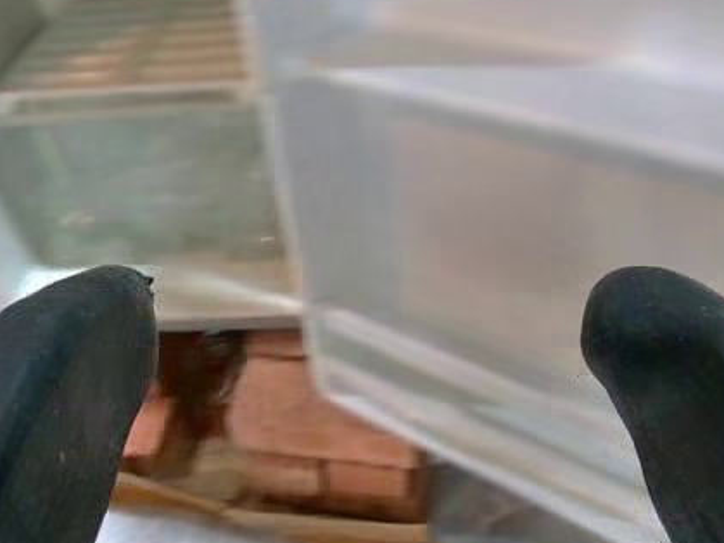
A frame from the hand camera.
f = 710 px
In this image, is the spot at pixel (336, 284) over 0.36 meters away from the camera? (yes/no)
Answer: yes
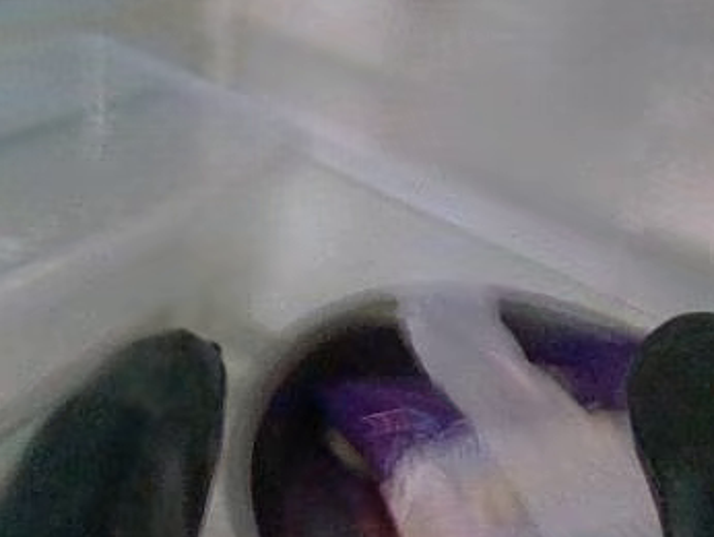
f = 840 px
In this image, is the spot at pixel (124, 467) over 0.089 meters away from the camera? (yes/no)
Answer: no
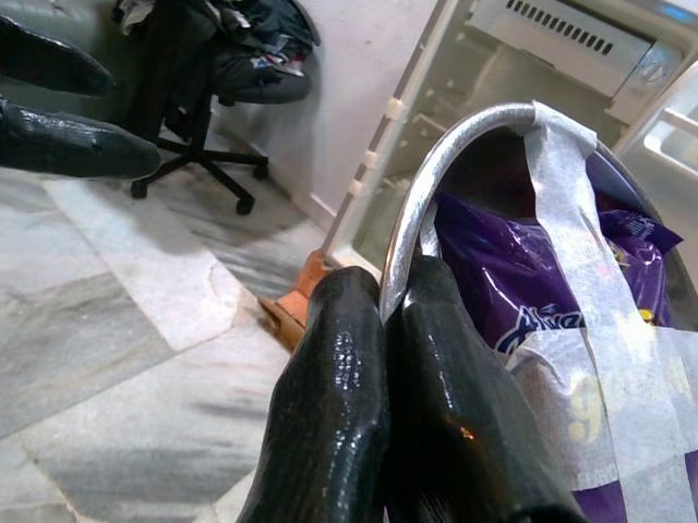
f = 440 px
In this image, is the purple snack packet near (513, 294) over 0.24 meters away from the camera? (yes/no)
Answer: no
